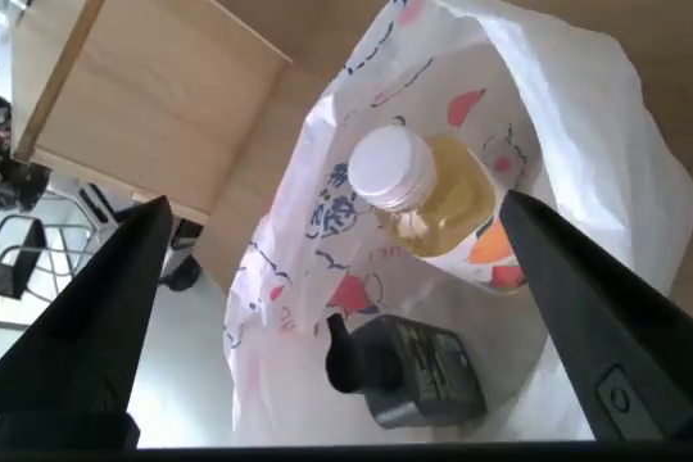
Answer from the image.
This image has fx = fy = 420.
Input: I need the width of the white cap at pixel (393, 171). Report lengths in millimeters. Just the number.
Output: 42
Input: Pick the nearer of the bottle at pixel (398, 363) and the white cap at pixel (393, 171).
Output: white cap
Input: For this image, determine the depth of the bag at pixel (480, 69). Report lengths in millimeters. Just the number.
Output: 255
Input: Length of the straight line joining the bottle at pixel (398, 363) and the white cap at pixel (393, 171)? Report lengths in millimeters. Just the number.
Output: 119
